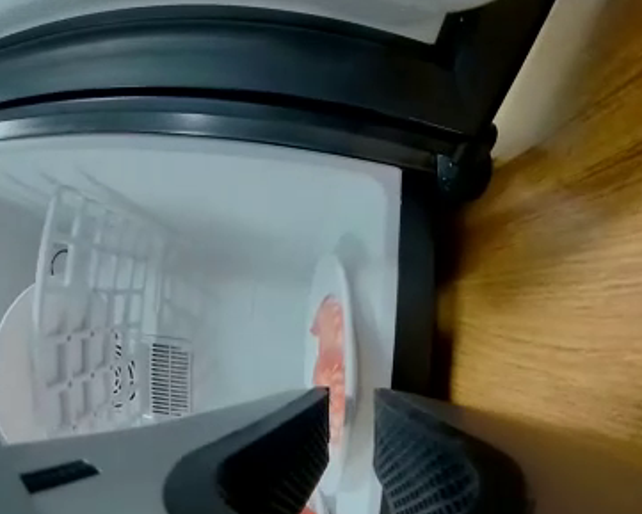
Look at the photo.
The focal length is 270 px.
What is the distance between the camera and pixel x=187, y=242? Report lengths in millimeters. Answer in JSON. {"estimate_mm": 317}
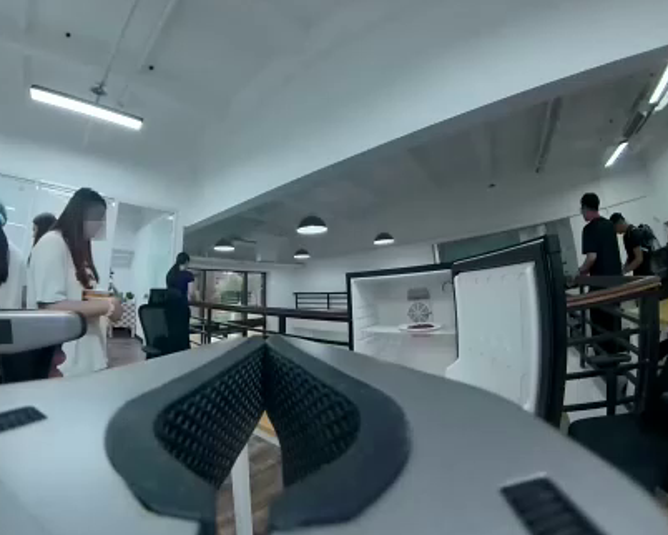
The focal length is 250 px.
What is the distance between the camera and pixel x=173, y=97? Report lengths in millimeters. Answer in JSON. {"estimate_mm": 2442}
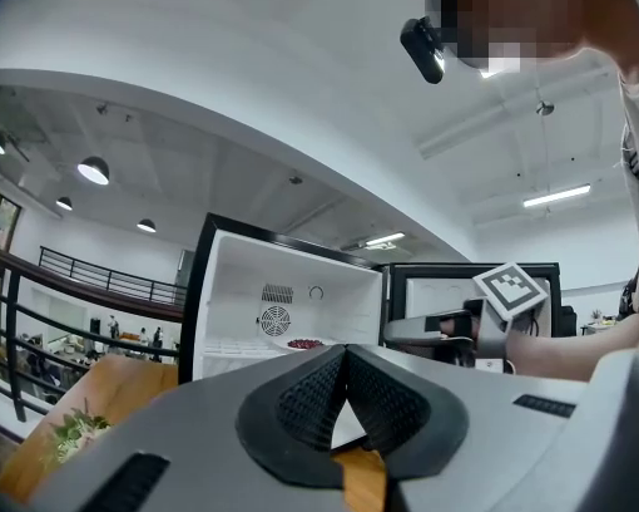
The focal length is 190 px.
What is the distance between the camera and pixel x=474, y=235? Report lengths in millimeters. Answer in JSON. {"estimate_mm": 3666}
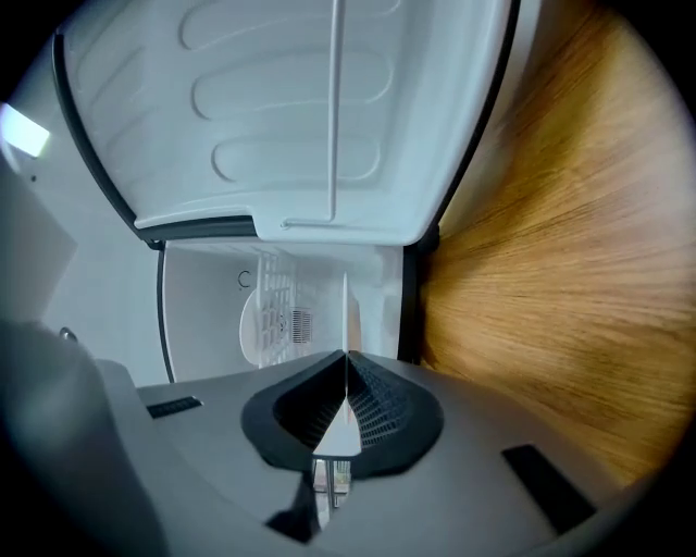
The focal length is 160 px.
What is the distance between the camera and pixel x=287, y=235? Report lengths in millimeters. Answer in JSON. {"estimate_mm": 116}
